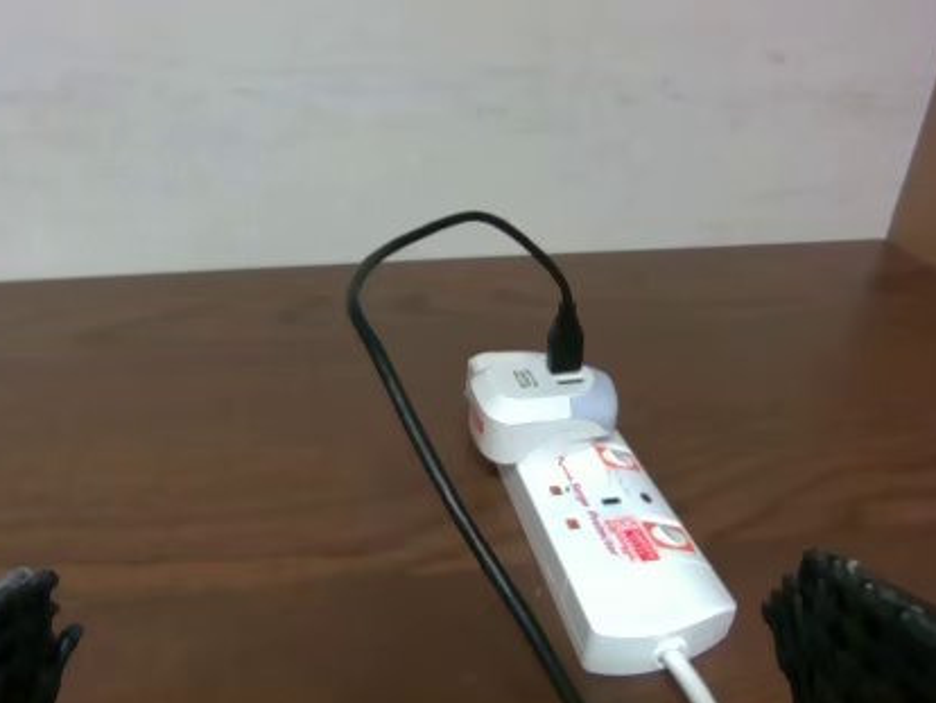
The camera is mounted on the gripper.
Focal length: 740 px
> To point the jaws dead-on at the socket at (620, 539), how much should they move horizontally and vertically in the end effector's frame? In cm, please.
right 9.2 centimeters / down 12.3 centimeters
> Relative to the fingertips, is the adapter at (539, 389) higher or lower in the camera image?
higher
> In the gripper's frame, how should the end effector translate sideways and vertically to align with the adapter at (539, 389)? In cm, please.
right 6.9 centimeters / down 9.3 centimeters
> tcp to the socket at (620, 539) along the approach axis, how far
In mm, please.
roughly 179 millimeters
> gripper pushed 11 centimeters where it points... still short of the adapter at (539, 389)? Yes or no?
yes
